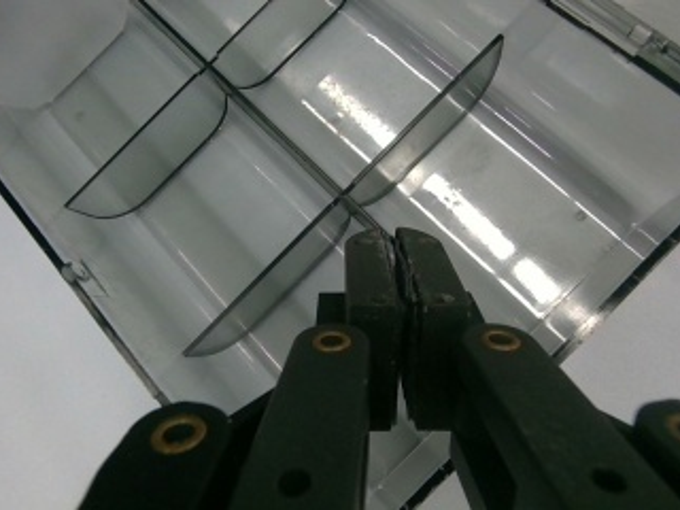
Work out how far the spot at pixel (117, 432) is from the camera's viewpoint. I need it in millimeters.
153 mm
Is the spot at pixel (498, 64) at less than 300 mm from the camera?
yes
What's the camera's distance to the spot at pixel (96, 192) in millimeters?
166 mm
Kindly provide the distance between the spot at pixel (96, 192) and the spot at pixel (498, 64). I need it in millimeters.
142 mm
